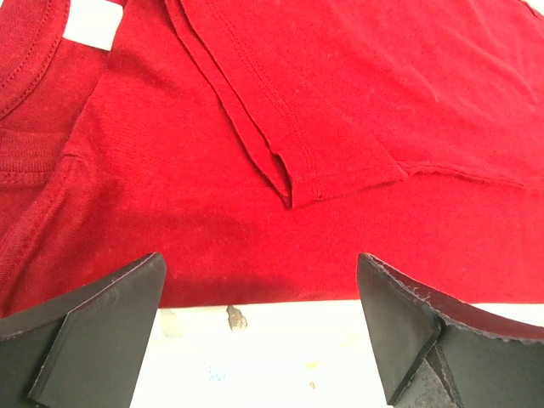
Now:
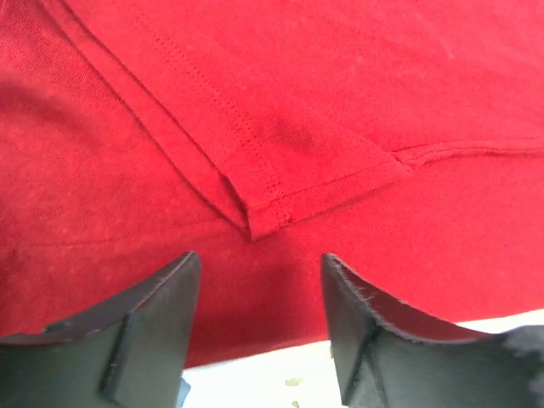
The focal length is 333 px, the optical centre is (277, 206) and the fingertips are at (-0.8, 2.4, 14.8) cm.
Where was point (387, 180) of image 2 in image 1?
[391, 178]
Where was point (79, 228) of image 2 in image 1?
[162, 173]
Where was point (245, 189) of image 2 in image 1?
[291, 166]
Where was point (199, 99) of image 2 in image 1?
[262, 92]
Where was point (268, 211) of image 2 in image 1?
[306, 186]
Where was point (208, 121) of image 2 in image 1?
[267, 110]
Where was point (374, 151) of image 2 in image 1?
[385, 155]
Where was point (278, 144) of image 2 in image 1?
[317, 137]
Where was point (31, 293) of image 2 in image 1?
[120, 218]
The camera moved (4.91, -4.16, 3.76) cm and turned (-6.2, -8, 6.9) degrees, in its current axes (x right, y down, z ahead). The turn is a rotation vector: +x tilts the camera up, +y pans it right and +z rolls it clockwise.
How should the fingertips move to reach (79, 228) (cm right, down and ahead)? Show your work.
Same point in image 1: (162, 173)
Lens distortion: small
With the camera's turn undone = (162, 173) rotated by (6.2, 8, -6.9) degrees = (206, 149)
Shift in x = 206 - 79 = 127 px
Pixels from centre = 206 - 277 = -71 px
Depth = (focal length * move right - pixels from centre * move ahead) / shift = (333 * 4.91 - (-71) * 3.76) / 127 = (1635.03 - (-266.96)) / 127 = 1901.99 / 127 = 15.0 cm
Right of the camera = (x - centre x) * depth / focal length = (79 - 277) * 15.0 / 333 = -8.9 cm
Down from the camera = (y - centre y) * depth / focal length = (228 - 206) * 15.0 / 333 = 1.0 cm
From the fingertips = (right, down, depth) - fingertips = (-8.9, 1.0, 15.0) - (-0.8, 2.4, 14.8) = (-8.1, -1.4, 0.2) cm
Between the fingers? no
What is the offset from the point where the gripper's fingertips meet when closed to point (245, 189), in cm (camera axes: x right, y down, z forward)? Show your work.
Same point in image 1: (291, 166)
Lens distortion: small
With the camera's turn undone = (291, 166) rotated by (6.2, 8, -6.9) degrees = (331, 124)
Shift in x = 331 - 245 = 86 px
Pixels from centre = 331 - 277 = 54 px
Depth = (focal length * move right - pixels from centre * move ahead) / shift = (333 * 4.91 - 54 * 3.76) / 86 = (1635.03 - 203.04) / 86 = 1431.99 / 86 = 16.7 cm
Right of the camera = (x - centre x) * depth / focal length = (245 - 277) * 16.7 / 333 = -1.6 cm
Down from the camera = (y - centre y) * depth / focal length = (189 - 206) * 16.7 / 333 = -0.9 cm
From the fingertips = (right, down, depth) - fingertips = (-1.6, -0.9, 16.7) - (-0.8, 2.4, 14.8) = (-0.8, -3.3, 1.9) cm
Between the fingers? no
